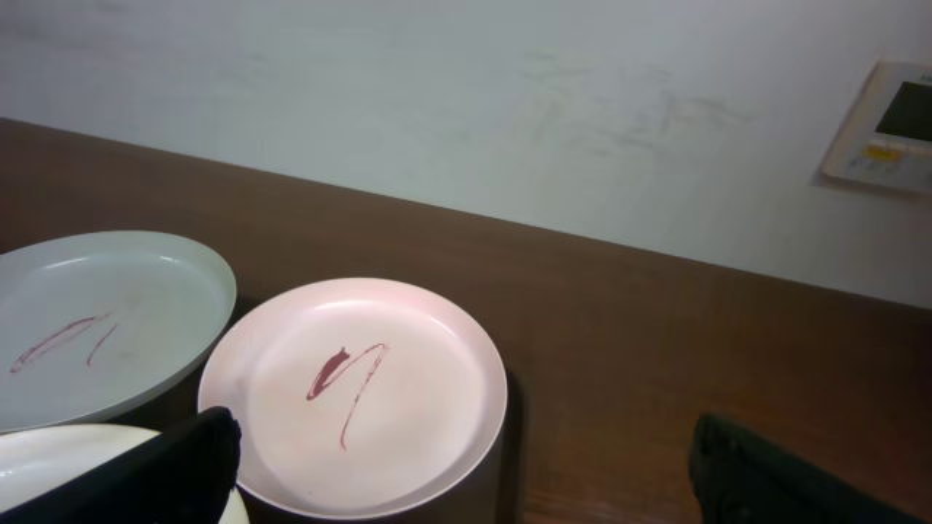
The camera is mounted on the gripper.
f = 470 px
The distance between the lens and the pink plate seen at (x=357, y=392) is 0.31 m.
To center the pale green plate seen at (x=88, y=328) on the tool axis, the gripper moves 0.26 m left and 0.11 m down.
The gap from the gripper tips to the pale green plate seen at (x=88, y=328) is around 0.35 m.
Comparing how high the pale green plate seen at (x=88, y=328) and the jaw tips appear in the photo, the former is higher.
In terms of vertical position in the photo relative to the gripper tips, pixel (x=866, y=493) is further down.
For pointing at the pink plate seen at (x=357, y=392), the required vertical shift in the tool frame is down.
